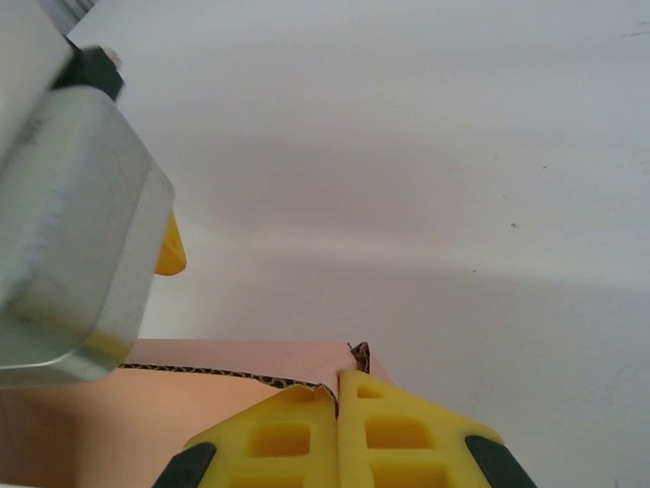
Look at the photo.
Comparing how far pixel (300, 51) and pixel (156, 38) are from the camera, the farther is pixel (156, 38).
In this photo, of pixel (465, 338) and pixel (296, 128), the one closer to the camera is pixel (465, 338).
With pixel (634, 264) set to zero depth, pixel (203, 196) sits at 13.0 cm.
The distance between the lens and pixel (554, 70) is 27.1 cm.
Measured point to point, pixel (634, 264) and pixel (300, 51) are 32.8 cm apart.
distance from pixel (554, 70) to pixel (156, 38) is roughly 47.2 cm
